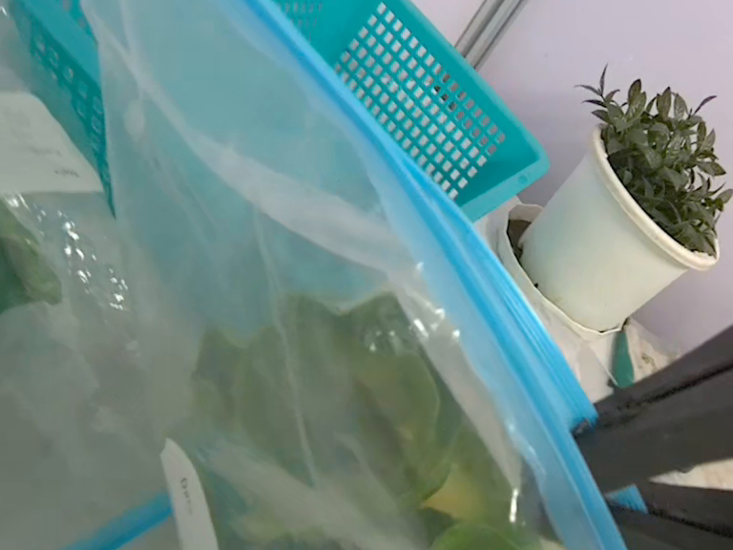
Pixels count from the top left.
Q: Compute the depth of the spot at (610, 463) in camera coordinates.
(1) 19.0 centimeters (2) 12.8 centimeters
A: (2) 12.8 centimeters
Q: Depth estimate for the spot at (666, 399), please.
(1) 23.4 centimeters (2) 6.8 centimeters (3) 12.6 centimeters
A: (3) 12.6 centimeters
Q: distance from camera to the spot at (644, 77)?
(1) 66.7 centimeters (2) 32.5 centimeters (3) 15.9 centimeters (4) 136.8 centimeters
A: (1) 66.7 centimeters
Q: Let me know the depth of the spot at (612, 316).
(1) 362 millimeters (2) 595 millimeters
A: (2) 595 millimeters
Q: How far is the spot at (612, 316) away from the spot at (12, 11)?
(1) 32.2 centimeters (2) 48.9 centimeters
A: (2) 48.9 centimeters
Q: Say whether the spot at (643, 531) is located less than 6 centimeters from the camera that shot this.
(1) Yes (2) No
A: (2) No
